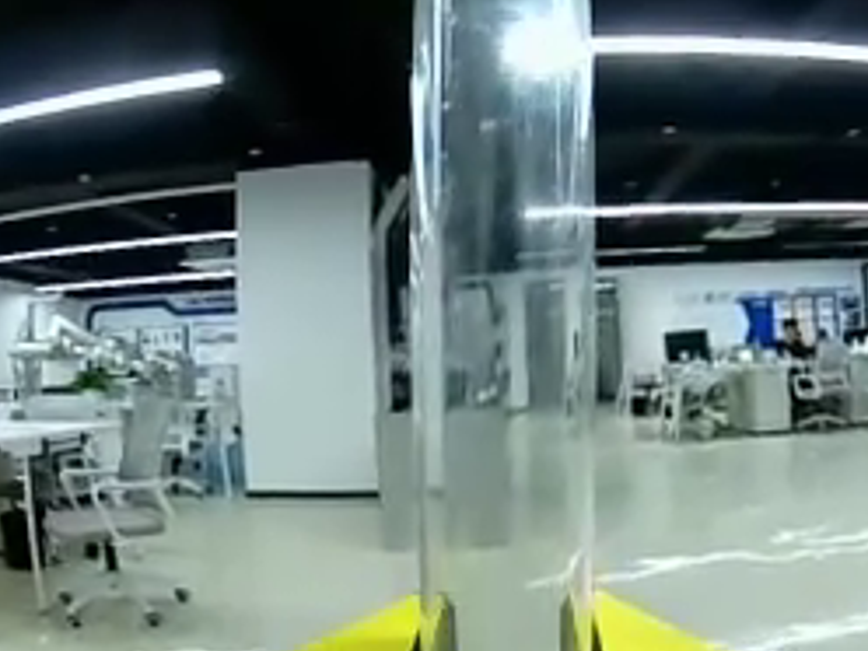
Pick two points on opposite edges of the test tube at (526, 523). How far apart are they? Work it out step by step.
Actual size ~ 2.2 cm
Endpoints: (421, 523), (593, 523)
Size in the image = 593 - 421 = 172 px
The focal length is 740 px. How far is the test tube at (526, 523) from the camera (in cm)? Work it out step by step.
Distance from the camera = focal length * actual size / size in the image = 740 * 2.2 / 172 = 9.5 cm
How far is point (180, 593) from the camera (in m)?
2.715
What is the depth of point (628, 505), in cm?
412.4
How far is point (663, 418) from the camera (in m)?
5.854
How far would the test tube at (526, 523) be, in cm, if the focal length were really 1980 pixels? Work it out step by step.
Distance from the camera = focal length * actual size / size in the image = 1980 * 2.2 / 172 = 25.3 cm
